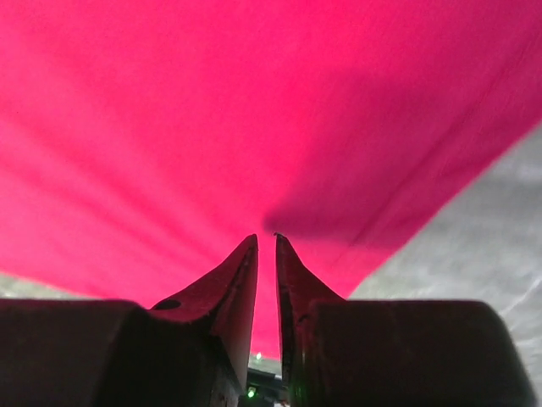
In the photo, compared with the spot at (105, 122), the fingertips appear lower.
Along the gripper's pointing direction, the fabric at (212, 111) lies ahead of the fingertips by 17 millimetres.
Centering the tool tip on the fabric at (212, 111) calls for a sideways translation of 17 millimetres to the left.
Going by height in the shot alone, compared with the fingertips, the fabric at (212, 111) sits higher.
